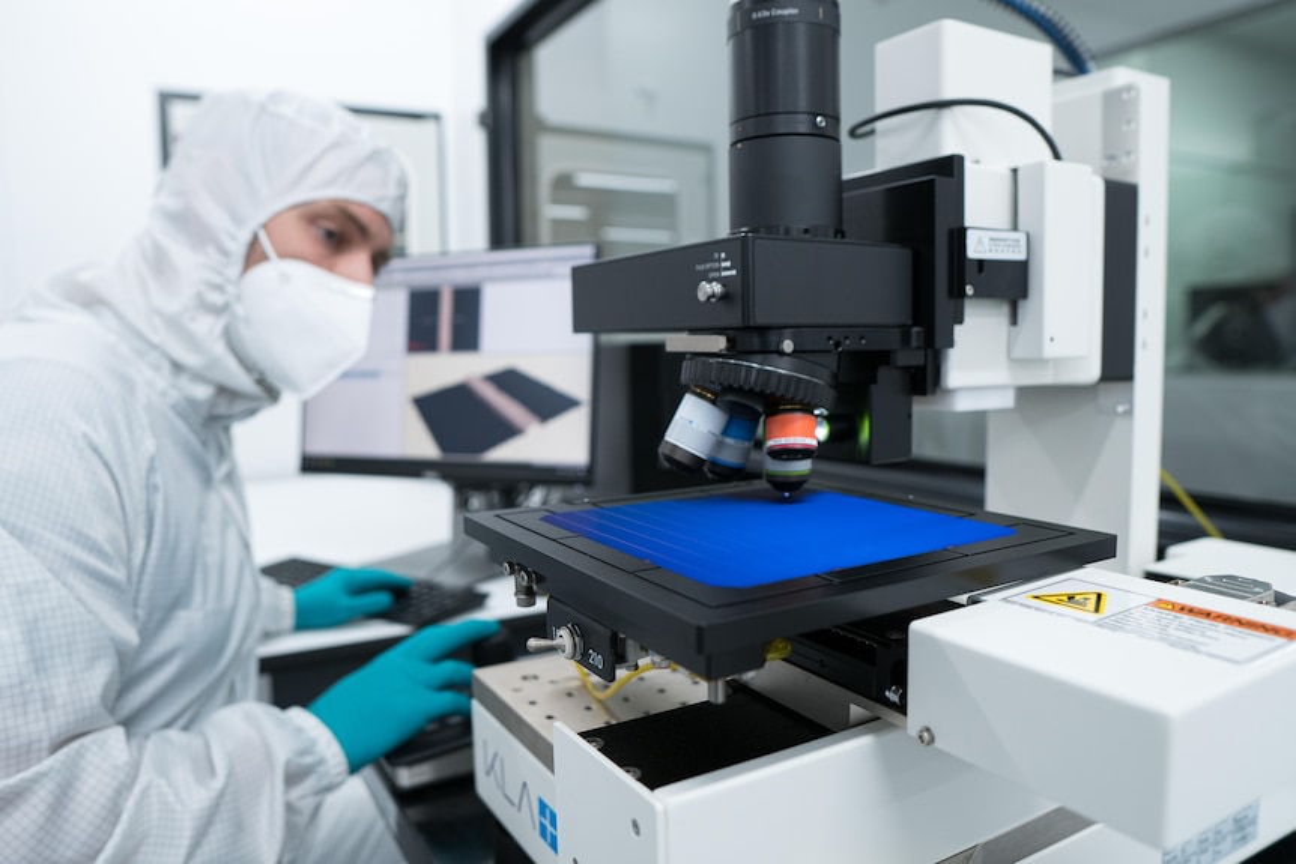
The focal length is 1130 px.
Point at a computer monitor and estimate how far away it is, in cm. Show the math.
Pixel: (465, 376)
Edges: (302, 457), (594, 256)
Size in pixels = √((594 - 302)² + (457 - 256)²) = 354 px
Actual size ≈ 50.1 cm
Distance from the camera = focal length × actual size / size in pixels = 1130 × 50.1 / 354 = 159.9 cm
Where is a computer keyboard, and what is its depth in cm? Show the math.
Pixel: (405, 603)
Edges: (262, 568), (478, 606)
Size in pixels = √((478 - 262)² + (606 - 568)²) = 219 px
Actual size ≈ 27.5 cm
Distance from the camera = focal length × actual size / size in pixels = 1130 × 27.5 / 219 = 141.9 cm
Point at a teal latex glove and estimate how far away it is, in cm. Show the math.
Pixel: (400, 691)
Edges: (334, 737), (498, 622)
Size in pixels = √((498 - 334)² + (737 - 622)²) = 200 px
Actual size ≈ 19.1 cm
Distance from the camera = focal length × actual size / size in pixels = 1130 × 19.1 / 200 = 107.9 cm
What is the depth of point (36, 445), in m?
0.977
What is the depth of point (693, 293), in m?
0.773
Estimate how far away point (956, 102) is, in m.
0.854
